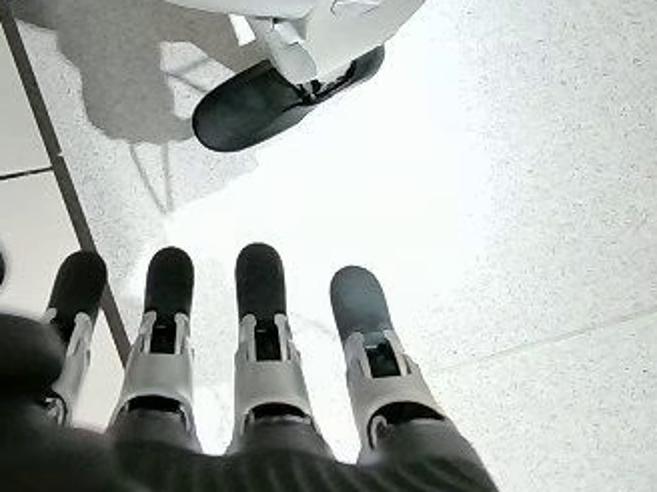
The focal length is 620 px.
Less than 1000 millimeters between the lens and the point at (157, 17)?
[1] No [2] Yes
[2] Yes

How far back from the lens is the point at (45, 51)?
[1] 538 millimeters [2] 1929 millimeters [3] 1019 millimeters
[1] 538 millimeters

how far between the point at (331, 399) and the point at (169, 239)
[1] 1411 millimeters [2] 394 millimeters [3] 208 millimeters [4] 746 millimeters
[3] 208 millimeters

Relative to the point at (61, 27), how far back does the point at (331, 399) sit?
[1] 19 millimeters [2] 41 millimeters [3] 181 millimeters [4] 86 millimeters
[4] 86 millimeters

distance camera the point at (495, 161)
[1] 5234 millimeters [2] 2557 millimeters [3] 610 millimeters [4] 1249 millimeters
[3] 610 millimeters

distance from camera to the point at (9, 115)?
[1] 128 millimeters [2] 451 millimeters [3] 240 millimeters [4] 848 millimeters
[2] 451 millimeters

Quick one: depth of the point at (169, 239)?
[1] 1109 millimeters [2] 582 millimeters [3] 2113 millimeters
[2] 582 millimeters

